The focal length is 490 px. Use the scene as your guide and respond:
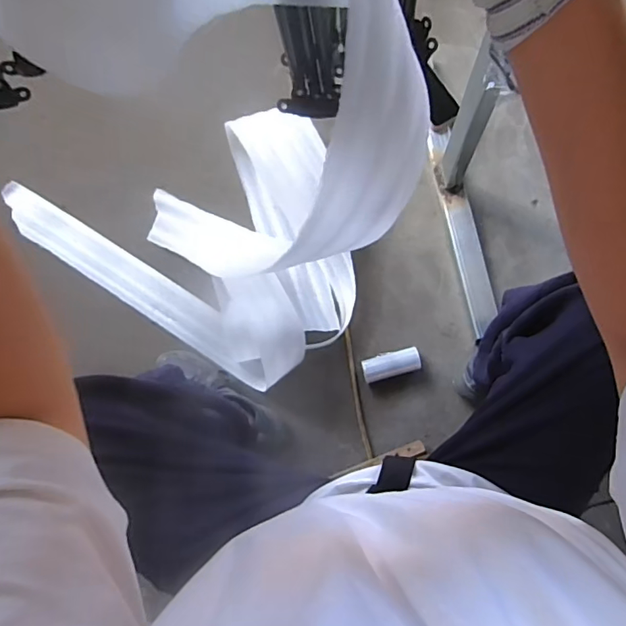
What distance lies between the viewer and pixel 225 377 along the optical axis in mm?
898

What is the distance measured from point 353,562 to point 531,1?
0.23m

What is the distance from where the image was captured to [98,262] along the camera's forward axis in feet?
3.26

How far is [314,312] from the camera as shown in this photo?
91.3 centimetres

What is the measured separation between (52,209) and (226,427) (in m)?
0.61

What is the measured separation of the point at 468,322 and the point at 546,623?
755mm

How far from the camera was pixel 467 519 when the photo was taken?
0.26 m

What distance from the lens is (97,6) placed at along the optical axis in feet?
0.65

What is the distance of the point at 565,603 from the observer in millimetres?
184

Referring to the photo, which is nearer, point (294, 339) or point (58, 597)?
point (58, 597)

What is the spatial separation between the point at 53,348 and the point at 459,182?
789 mm

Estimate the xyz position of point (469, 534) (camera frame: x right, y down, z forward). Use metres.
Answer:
(0.083, 0.117, 0.244)

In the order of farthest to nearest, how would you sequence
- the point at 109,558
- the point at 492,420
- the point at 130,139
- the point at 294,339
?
the point at 130,139
the point at 294,339
the point at 492,420
the point at 109,558

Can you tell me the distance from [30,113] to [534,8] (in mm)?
1090

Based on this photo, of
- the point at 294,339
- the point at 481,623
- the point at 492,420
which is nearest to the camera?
the point at 481,623

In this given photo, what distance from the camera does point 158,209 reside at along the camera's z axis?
995 mm

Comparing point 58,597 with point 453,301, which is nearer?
point 58,597

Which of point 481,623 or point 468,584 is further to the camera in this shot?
point 468,584

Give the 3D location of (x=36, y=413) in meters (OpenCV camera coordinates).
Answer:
(-0.151, 0.058, 0.290)

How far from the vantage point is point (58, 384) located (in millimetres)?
298

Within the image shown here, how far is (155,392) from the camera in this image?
59.7 centimetres

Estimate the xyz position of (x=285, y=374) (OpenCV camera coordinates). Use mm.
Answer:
(-43, 109, 852)

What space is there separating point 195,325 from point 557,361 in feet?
2.27
